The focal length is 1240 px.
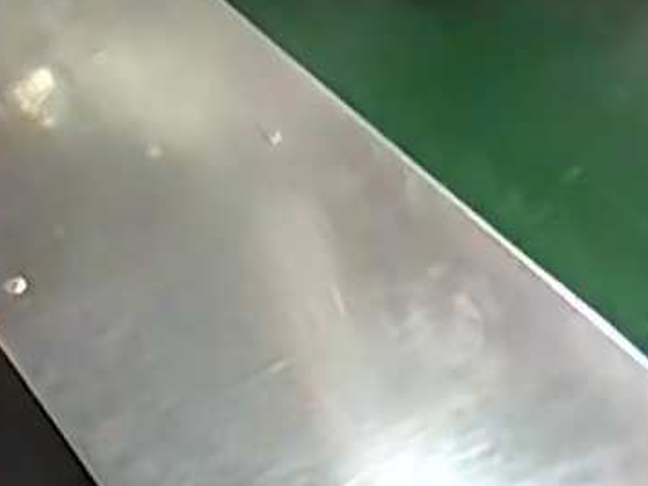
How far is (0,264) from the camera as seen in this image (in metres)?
0.619

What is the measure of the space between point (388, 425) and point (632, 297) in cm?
13.8

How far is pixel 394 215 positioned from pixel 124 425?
0.550 ft

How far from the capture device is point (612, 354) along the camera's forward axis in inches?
21.14

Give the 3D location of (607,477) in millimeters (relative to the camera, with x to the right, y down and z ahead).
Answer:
(116, 96, 514)

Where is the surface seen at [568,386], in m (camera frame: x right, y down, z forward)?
(0.105, 0.062, 0.538)

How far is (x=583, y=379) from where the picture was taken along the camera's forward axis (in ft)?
1.762

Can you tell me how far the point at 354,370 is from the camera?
569 mm

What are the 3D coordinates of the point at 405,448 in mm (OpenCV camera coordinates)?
(35, 87, 535)

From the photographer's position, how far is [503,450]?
1.733 feet

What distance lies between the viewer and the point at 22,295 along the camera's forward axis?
609mm

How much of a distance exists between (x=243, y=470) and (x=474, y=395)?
0.347 ft

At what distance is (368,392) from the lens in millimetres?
561

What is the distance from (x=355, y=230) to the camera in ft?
2.030

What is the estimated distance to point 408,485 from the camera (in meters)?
0.524

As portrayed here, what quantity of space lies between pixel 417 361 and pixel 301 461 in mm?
72
